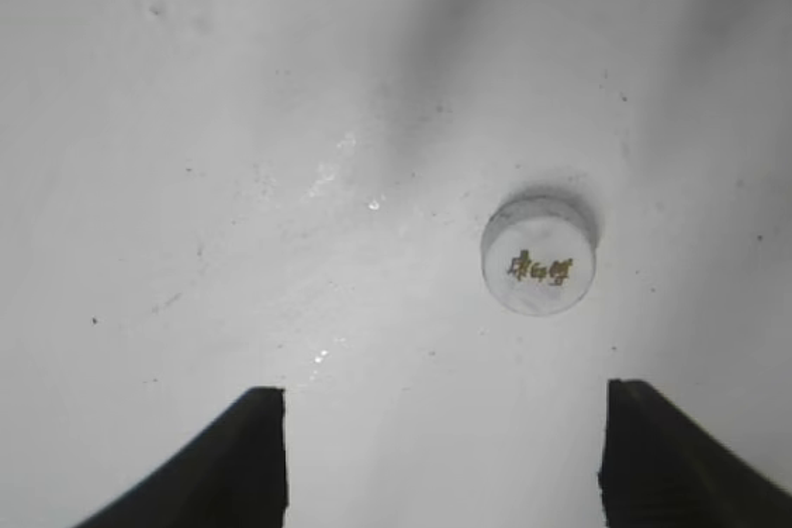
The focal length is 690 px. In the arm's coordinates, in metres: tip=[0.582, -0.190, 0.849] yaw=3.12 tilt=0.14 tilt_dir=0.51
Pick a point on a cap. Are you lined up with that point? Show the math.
Cap: at (539, 254)
Where the gripper would land: (474, 256)
Error right in the picture ≈ 0.017 m
Error up in the picture ≈ 0.007 m
Picture right, in the arm's axes = (cos(yaw), sin(yaw)) = (cos(3.12), sin(3.12)) = (-1.000, 0.022)
Picture up, in the arm's axes = (-sin(yaw), cos(yaw)) = (-0.022, -1.000)
Move = error right × picture right + error up × picture up = 0.017 × (-1.000, 0.022) + 0.007 × (-0.022, -1.000) = (-0.017, -0.007) m
Target = tip + move = (0.582, -0.190) + (-0.017, -0.007) = (0.565, -0.197) m
Distance to move = √((-0.017)² + (-0.007)²) = 0.018 m
Lined up (within 0.02 m)? 0.018 < 0.02, so yes
